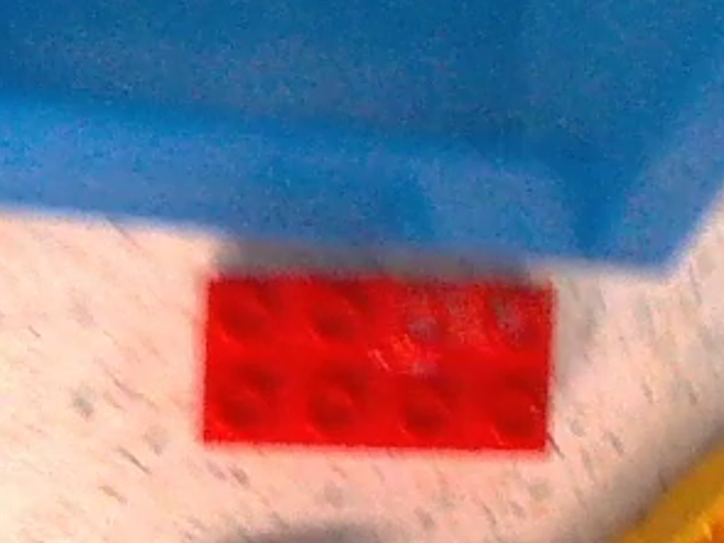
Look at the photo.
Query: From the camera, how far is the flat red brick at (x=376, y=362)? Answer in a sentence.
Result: From the viewpoint of this photo, the flat red brick at (x=376, y=362) is 17.3 centimetres away.
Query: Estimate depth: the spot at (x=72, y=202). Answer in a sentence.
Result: From where the picture was taken, the spot at (x=72, y=202) is about 13.1 centimetres away.
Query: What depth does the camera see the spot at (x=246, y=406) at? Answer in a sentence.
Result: The distance between the camera and the spot at (x=246, y=406) comes out to 17.1 centimetres.
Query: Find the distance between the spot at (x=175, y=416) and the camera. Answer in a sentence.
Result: Looking through the camera, the spot at (x=175, y=416) is about 18.9 centimetres away.
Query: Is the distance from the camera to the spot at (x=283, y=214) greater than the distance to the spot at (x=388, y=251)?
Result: No
